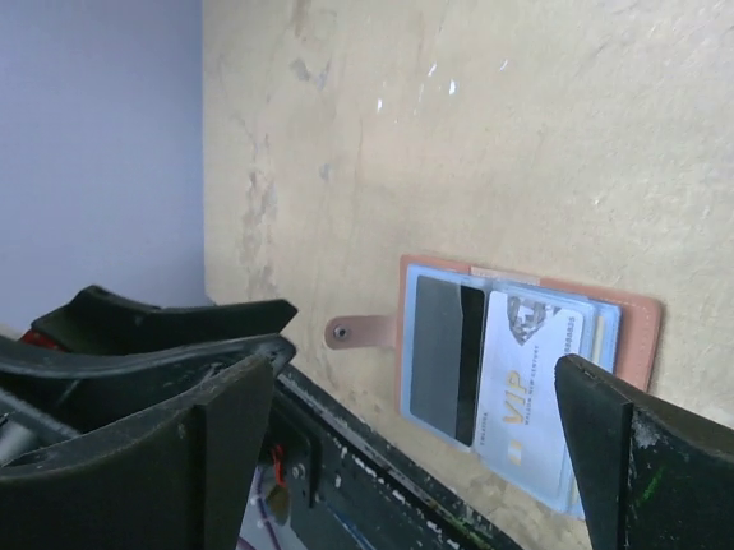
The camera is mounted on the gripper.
Prompt: Along the gripper's forward direction, how far do the fingertips have left to the white VIP card near column 520, row 443 in centimetres? Number only.
Response: 1.9

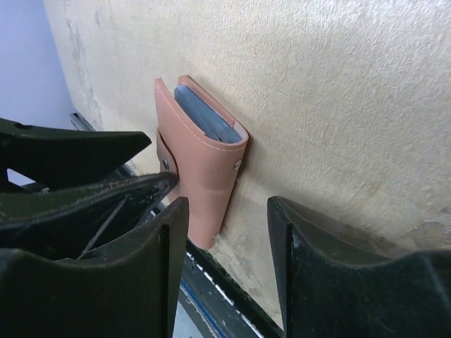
Prompt: Along the gripper's forward direction, how far do the fingertips have left to the card holder near column 201, row 140 in centimetres? Number only.
Response: 1.9

